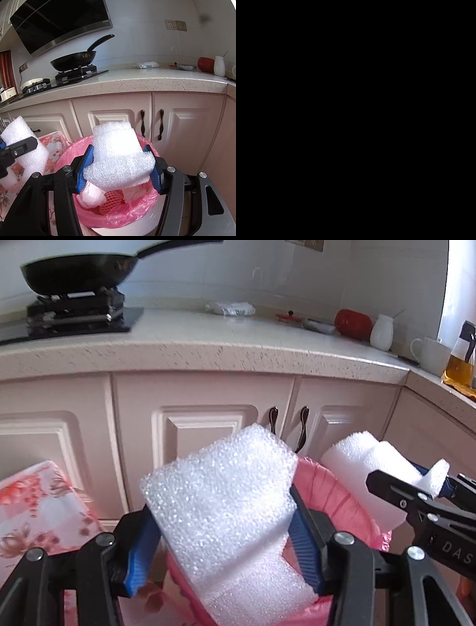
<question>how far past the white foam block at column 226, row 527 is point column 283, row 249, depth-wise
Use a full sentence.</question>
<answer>With the white foam block at column 226, row 527 set to zero depth, point column 283, row 249 sits at 68.2cm.</answer>
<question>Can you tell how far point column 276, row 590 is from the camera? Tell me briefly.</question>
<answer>The depth at point column 276, row 590 is 11.5cm.</answer>
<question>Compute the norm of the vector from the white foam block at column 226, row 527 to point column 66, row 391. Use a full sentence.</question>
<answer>From the white foam block at column 226, row 527 to point column 66, row 391 it is 34.5cm.</answer>
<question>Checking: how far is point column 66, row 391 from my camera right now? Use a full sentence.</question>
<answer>Point column 66, row 391 has a depth from the camera of 31.0cm.</answer>
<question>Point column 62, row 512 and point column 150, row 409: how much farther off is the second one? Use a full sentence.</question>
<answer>The range offset of point column 150, row 409 beyond point column 62, row 512 is 9.6cm.</answer>
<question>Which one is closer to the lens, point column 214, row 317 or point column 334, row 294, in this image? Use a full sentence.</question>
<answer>Checking point column 214, row 317 against point column 334, row 294, the one with less depth is point column 214, row 317.</answer>
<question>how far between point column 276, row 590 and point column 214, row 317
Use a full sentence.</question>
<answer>The real-world distance between point column 276, row 590 and point column 214, row 317 is approximately 63.3cm.</answer>
